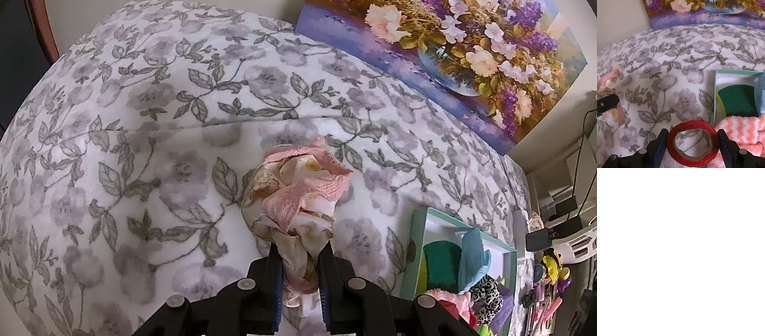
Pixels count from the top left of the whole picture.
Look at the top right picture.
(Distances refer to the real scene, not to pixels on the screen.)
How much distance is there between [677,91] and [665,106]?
43mm

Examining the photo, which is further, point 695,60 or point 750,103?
point 695,60

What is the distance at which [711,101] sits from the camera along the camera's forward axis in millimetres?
208

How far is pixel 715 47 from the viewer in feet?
0.907

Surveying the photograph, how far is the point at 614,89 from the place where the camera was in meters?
0.140

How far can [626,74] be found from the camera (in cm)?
32.9

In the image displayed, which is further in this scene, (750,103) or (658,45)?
(658,45)

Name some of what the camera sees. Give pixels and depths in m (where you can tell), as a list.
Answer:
- floral painting (717, 3)
- green sponge (739, 100): 0.163 m
- striped fuzzy sock (740, 143)

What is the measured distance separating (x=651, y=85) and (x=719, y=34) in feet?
0.883

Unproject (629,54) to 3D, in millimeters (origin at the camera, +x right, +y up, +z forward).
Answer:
(-215, 131, 396)

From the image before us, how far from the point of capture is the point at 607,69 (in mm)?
399

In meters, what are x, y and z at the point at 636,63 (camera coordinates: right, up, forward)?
(-0.154, 0.075, 0.342)

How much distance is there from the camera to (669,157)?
0.557 feet

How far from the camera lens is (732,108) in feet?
0.527

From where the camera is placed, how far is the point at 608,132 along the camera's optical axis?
0.236 metres

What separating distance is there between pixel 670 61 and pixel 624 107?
0.182 metres

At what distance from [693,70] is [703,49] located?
7.7 centimetres

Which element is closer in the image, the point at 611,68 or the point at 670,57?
the point at 670,57
